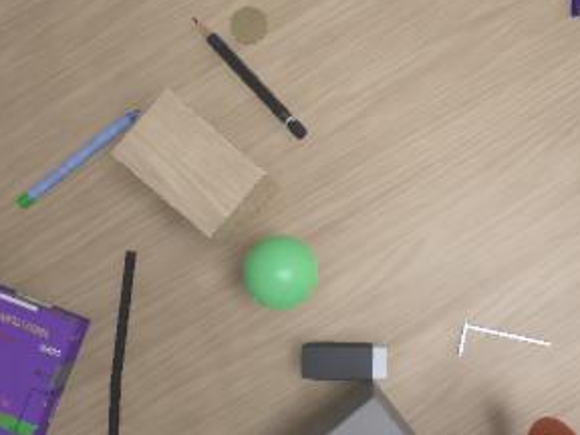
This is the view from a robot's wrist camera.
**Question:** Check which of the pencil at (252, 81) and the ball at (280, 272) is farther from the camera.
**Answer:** the pencil

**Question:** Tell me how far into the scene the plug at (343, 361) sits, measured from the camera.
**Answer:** 263 millimeters

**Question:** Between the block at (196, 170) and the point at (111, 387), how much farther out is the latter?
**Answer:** 42 millimeters

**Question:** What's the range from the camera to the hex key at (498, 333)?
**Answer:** 261 millimeters

